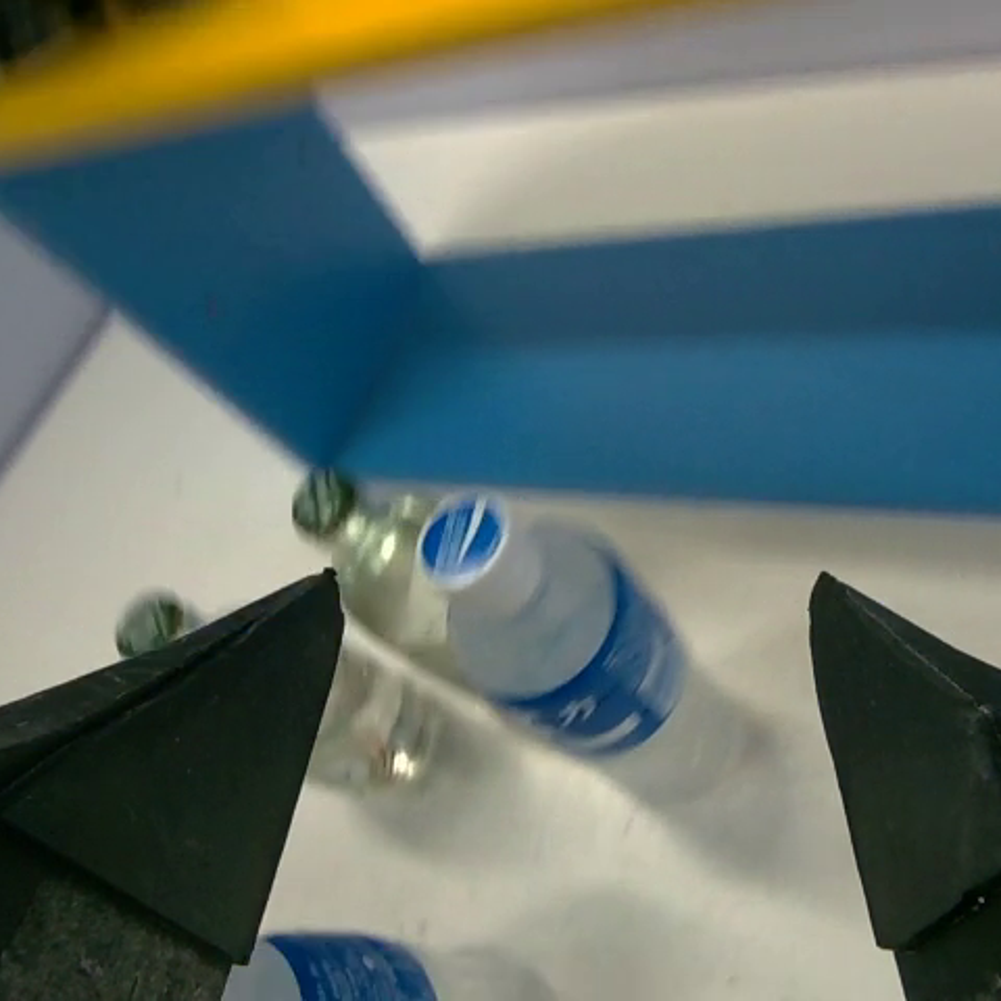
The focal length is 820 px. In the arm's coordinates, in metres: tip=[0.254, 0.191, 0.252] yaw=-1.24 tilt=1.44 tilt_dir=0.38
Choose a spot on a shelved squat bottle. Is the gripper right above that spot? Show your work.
Shelved squat bottle: at (378, 735)
Spot straight below the gripper: (808, 827)
Error right in the picture ~ -0.183 m
Error up in the picture ~ 0.043 m
Picture right, in the arm's axes = (cos(yaw), sin(yaw)) = (cos(-1.24), sin(-1.24)) = (0.325, -0.946)
Picture up, in the arm's axes = (-sin(yaw), cos(yaw)) = (0.946, 0.325)
Move = error right * picture right + error up * picture up = -0.183 * (0.325, -0.946) + 0.043 * (0.946, 0.325) = (-0.019, 0.187) m
Goal = tip + move = (0.254, 0.191) + (-0.019, 0.187) = (0.235, 0.378) m
Distance to move = sqrt((-0.019)**2 + 0.187**2) = 0.188 m
Lined up (within 0.02 m)? 0.188 >= 0.02, so no
